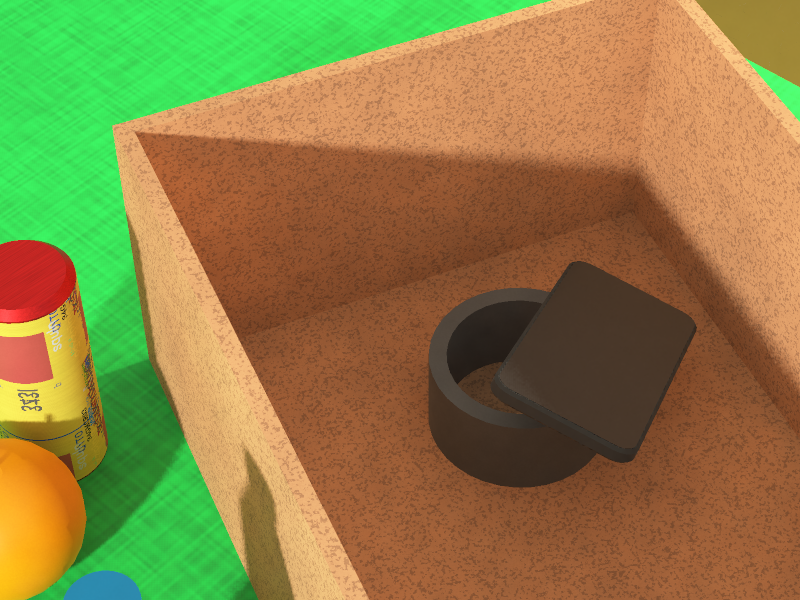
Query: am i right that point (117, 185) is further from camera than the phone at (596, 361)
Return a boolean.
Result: true
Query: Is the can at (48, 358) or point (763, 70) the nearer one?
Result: the can at (48, 358)
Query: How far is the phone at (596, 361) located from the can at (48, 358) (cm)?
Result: ~26.3 cm
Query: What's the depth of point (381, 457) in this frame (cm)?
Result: ~97.3 cm
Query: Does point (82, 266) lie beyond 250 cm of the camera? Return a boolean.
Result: false
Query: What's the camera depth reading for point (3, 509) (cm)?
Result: ~87.1 cm
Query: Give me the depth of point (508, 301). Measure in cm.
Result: ~98.2 cm
